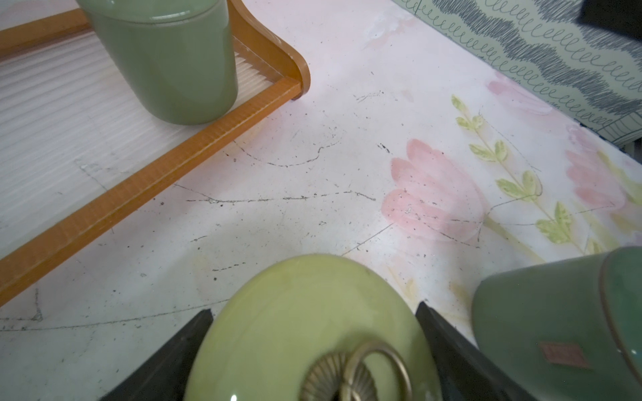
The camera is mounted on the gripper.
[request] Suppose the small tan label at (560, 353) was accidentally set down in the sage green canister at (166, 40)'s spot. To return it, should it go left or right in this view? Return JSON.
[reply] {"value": "right"}
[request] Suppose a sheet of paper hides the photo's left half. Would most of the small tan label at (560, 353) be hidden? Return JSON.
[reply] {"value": "no"}
